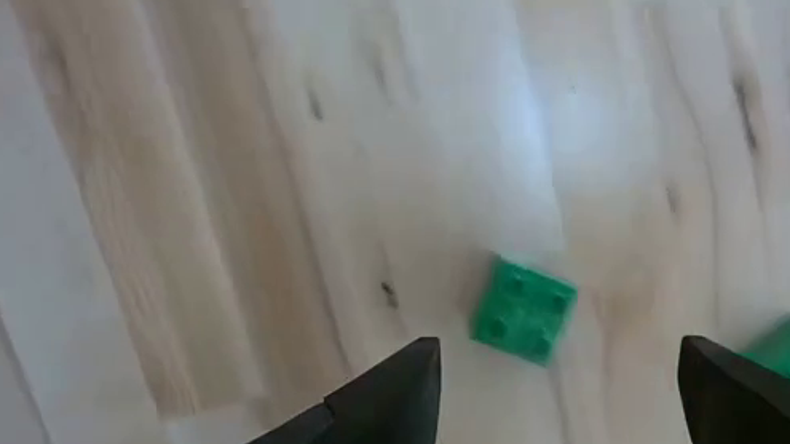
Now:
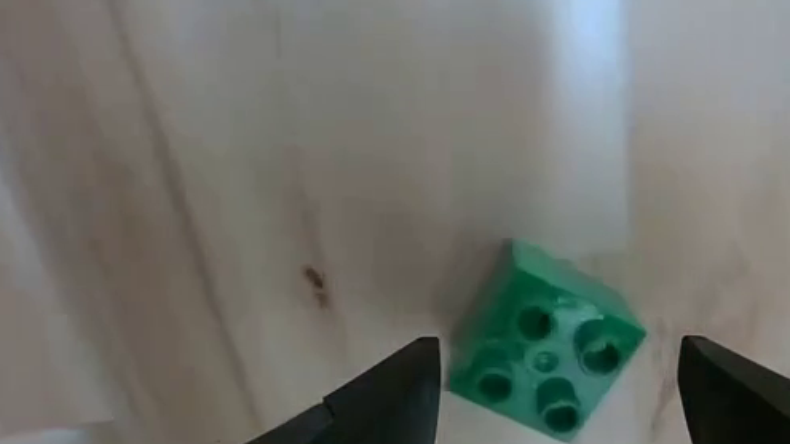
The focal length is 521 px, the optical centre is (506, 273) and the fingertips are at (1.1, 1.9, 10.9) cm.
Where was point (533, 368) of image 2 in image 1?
[515, 314]
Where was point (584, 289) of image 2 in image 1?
[543, 273]
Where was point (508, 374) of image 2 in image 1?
[503, 321]
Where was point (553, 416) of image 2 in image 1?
[533, 345]
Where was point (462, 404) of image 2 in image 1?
[476, 345]
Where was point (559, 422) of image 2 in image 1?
[538, 350]
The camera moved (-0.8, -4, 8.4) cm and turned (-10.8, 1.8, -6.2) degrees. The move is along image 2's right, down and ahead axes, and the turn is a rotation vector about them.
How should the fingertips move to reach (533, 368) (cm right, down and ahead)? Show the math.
Same point in image 1: (515, 314)
Lens distortion: small
With the camera's turn undone = (515, 314) rotated by (10.8, -1.8, 6.2) degrees = (499, 216)
Shift in y = 216 - 368 = -152 px
Pixels from centre = 216 - 273 = -57 px
Depth = (focal length · move down - pixels from centre · move ahead) / shift = (521 · (-4) - (-57) · 8.4) / (-152) = (-2084 - (-478.8)) / (-152) = -1605.2 / (-152) = 10.6 cm
Right of the camera = (x - centre x) · depth / focal length = (533 - 506) · 10.6 / 521 = 0.5 cm
Down from the camera = (y - centre y) · depth / focal length = (368 - 273) · 10.6 / 521 = 1.9 cm
Offset = (right, down, depth) - fingertips = (0.5, 1.9, 10.6) - (1.1, 1.9, 10.9) = (-0.6, 0.0, -0.3) cm
Is that point where the fingertips would close? yes
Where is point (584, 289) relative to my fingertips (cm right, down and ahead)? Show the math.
Same point in image 1: (543, 273)
Lens distortion: small
With the camera's turn undone = (543, 273) rotated by (10.8, -1.8, 6.2) degrees = (532, 177)
Shift in y = 177 - 289 = -112 px
Pixels from centre = 177 - 273 = -96 px
Depth = (focal length · move down - pixels from centre · move ahead) / shift = (521 · (-4) - (-96) · 8.4) / (-112) = (-2084 - (-806.4)) / (-112) = -1277.6 / (-112) = 11.4 cm
Right of the camera = (x - centre x) · depth / focal length = (584 - 506) · 11.4 / 521 = 1.7 cm
Down from the camera = (y - centre y) · depth / focal length = (289 - 273) · 11.4 / 521 = 0.4 cm
Offset = (right, down, depth) - fingertips = (1.7, 0.4, 11.4) - (1.1, 1.9, 10.9) = (0.6, -1.5, 0.5) cm
Is that point where the fingertips would close? maybe
